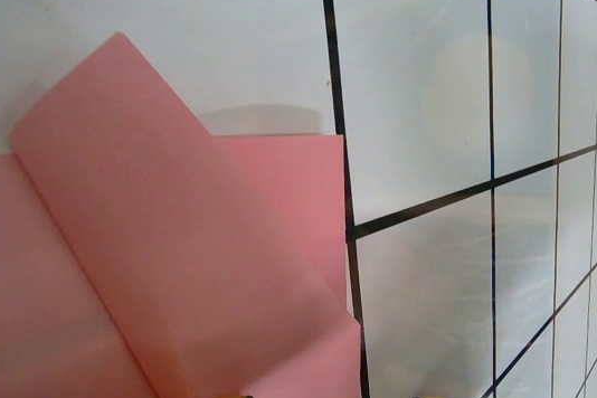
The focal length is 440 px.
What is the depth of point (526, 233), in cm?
23.3
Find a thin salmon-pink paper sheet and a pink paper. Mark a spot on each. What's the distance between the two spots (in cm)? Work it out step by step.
Thin salmon-pink paper sheet: pixel (220, 308), depth ≈ 9.1 cm
Pink paper: pixel (58, 384), depth ≈ 7.2 cm
Gap across the image ≈ 2.4 cm
Depth gap = 9.1 − 7.2 = 1.9 cm
Total distance = √(gap across the image² + depth gap²) = √(2.4² + 1.9²) = 3.1 cm
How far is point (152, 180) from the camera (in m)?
0.079
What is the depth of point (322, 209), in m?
0.114
